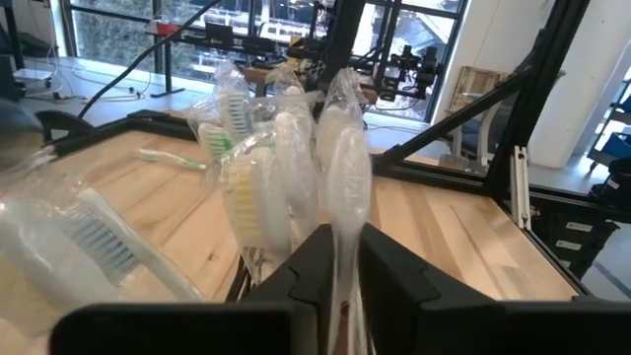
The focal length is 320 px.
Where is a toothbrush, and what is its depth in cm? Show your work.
Pixel: (254, 203)
Edge pixels: (231, 222), (286, 208)
Span in the image = sqrt((286 - 231)^2 + (222 - 208)^2) = 57 px
Actual span ≈ 2.0 cm
Depth = focal length * actual span / span in the image = 320 * 2.0 / 57 = 11.2 cm
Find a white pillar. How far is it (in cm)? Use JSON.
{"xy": [603, 35], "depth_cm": 336.1}
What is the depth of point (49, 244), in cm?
9.6
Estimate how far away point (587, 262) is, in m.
0.622
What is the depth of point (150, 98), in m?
3.858
